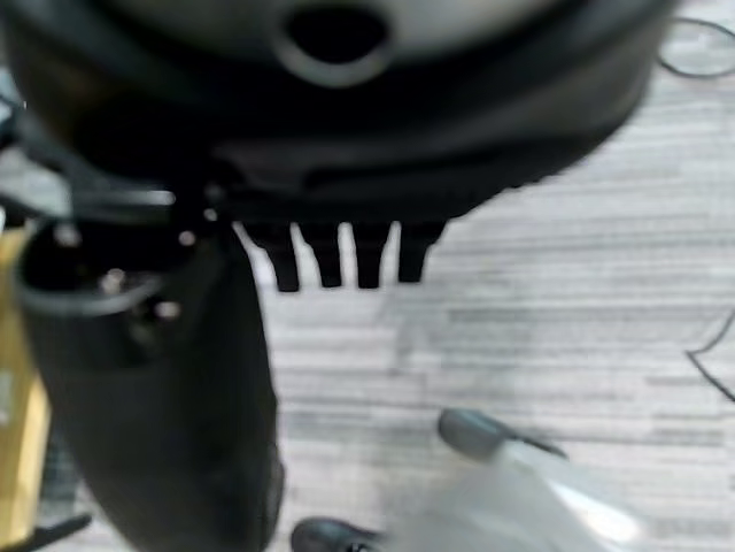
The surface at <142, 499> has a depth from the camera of 2.9 inches.
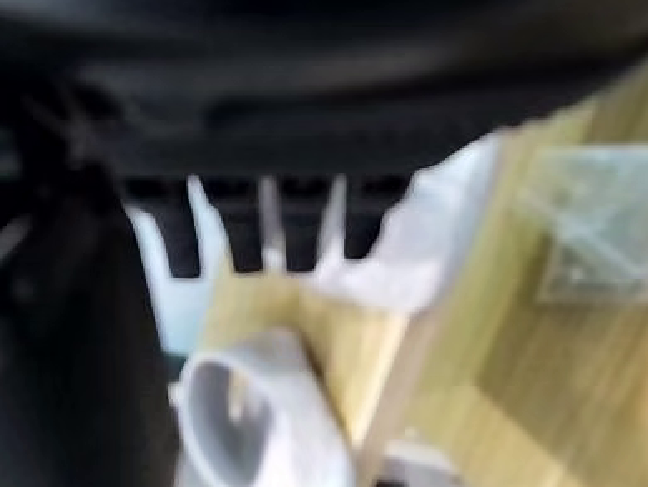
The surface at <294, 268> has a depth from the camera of 4.9 inches.
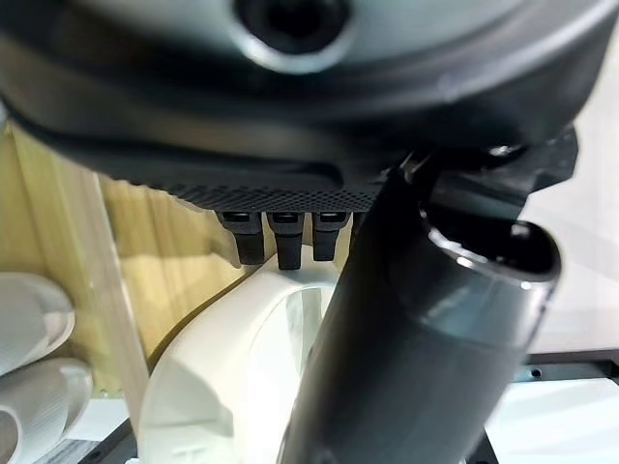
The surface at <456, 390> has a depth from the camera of 2.5 inches.
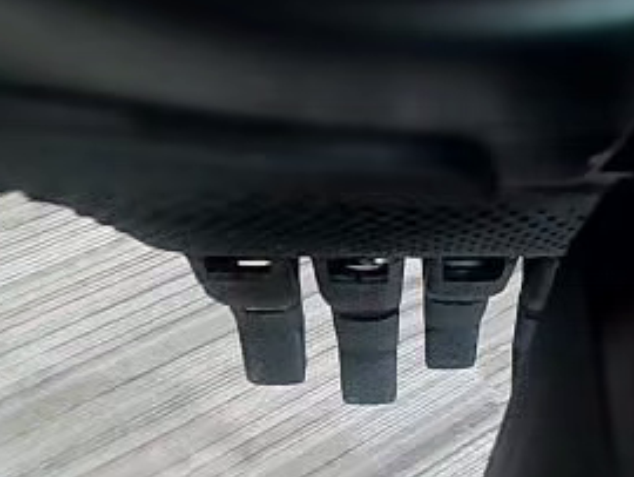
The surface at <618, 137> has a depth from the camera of 2.4 inches.
